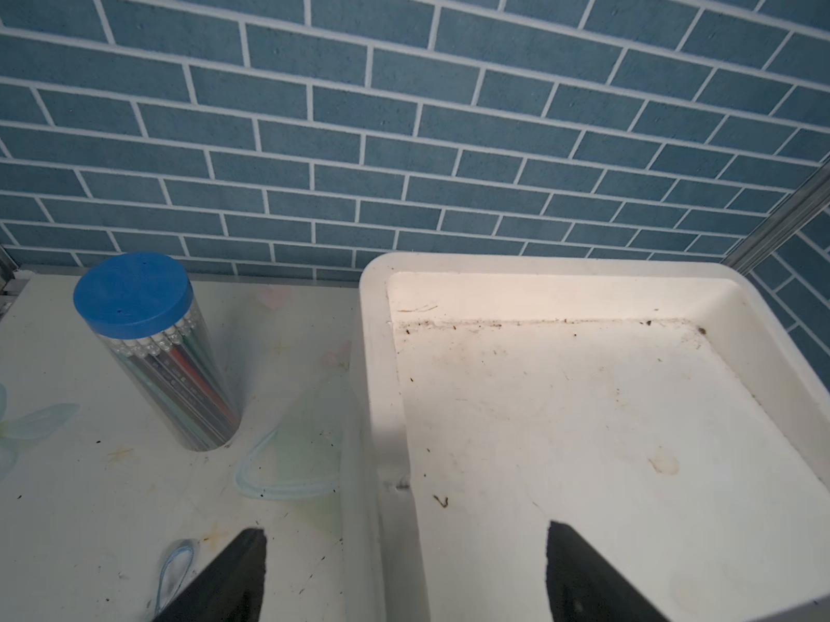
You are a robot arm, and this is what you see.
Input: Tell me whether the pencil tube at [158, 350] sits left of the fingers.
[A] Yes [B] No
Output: [A]
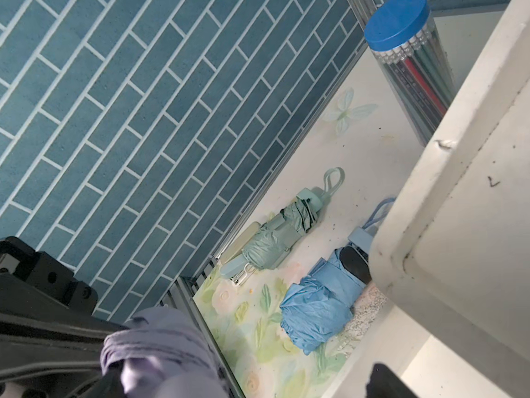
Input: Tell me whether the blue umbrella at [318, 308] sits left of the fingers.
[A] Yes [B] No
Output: [B]
